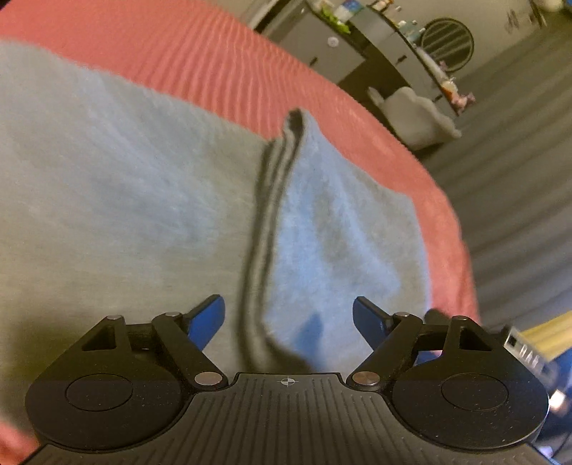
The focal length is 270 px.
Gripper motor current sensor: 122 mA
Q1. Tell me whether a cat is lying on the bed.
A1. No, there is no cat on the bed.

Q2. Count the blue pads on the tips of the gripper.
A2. Two blue pads

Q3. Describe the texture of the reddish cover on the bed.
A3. Fine ribbed lines

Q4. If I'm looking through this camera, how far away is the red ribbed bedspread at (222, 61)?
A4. 10.3 inches

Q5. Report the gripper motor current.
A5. The gripper motor current is 122 mA.

